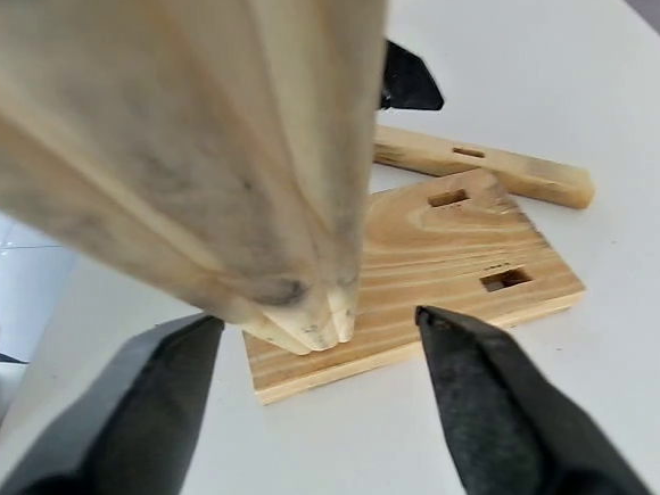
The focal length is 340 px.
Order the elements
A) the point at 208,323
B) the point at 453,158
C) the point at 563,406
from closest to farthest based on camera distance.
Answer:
1. the point at 563,406
2. the point at 208,323
3. the point at 453,158

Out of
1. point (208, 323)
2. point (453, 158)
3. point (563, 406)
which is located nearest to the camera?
point (563, 406)

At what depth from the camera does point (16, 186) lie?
67 millimetres

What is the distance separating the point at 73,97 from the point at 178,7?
0.024 metres

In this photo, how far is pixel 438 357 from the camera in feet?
0.288

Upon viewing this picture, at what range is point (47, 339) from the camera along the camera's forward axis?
0.826 feet

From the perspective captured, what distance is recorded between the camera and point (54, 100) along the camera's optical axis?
0.065m

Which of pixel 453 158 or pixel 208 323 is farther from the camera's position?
pixel 453 158

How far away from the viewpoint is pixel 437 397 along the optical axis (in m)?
0.087

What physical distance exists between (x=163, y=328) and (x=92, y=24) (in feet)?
0.187

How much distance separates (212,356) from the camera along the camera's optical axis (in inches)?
3.35

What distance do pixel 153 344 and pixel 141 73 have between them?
2.00 inches

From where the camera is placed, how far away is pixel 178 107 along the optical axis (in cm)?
6.7

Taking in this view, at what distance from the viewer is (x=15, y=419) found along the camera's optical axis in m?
0.216

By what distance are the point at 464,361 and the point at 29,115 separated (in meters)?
0.099

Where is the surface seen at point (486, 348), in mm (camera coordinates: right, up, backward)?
(32, -21, -69)

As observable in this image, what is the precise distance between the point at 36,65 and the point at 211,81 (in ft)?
0.094

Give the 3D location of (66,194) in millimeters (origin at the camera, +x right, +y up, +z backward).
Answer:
(-52, 10, -70)

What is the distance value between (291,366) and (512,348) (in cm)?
13.7

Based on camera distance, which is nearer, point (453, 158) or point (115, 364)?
point (115, 364)

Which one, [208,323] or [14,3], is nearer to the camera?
[14,3]

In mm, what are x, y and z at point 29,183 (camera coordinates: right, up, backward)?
(-58, 12, -68)

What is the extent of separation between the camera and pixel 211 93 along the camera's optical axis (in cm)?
6.9
